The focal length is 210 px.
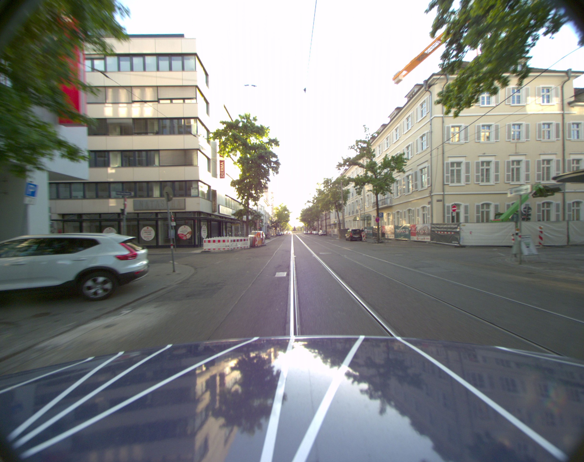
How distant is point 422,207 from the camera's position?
22.1m

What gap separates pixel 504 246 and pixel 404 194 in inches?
463

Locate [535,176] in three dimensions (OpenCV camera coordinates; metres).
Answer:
(23.31, -5.49, 19.73)

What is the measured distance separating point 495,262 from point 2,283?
1675 cm

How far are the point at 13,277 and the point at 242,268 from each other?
21.7ft

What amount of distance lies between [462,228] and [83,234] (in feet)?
113

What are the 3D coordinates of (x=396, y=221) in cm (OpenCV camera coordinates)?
(1393, -160, 2769)

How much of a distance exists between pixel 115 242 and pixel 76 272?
3.41 ft

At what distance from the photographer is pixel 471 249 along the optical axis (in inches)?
619

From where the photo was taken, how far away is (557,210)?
19772 mm

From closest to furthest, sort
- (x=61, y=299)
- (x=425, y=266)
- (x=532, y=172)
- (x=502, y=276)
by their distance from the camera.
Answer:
(x=61, y=299) < (x=502, y=276) < (x=425, y=266) < (x=532, y=172)

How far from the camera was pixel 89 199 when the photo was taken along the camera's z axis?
65.9 feet

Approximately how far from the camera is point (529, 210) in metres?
19.0

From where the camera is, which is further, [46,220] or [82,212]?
[82,212]

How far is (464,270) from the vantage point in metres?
8.13

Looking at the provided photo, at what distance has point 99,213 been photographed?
19.9 m

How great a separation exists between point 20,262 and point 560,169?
36515 millimetres

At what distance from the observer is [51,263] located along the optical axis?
4718mm

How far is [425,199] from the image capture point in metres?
21.5

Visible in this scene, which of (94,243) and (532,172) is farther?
(532,172)

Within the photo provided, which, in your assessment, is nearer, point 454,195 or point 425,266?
point 425,266

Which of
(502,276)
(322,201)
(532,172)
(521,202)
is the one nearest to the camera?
(502,276)

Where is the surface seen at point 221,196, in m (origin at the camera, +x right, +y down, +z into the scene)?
(-9.07, -4.66, 25.87)
